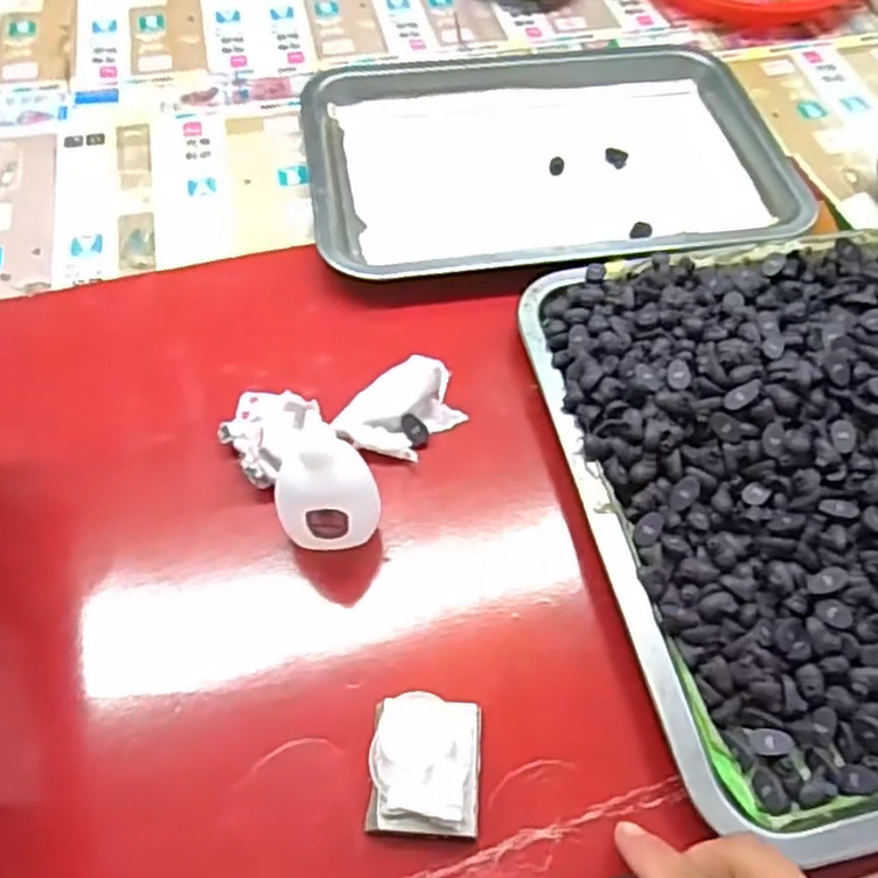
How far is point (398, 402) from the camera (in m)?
0.40
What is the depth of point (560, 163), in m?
0.53
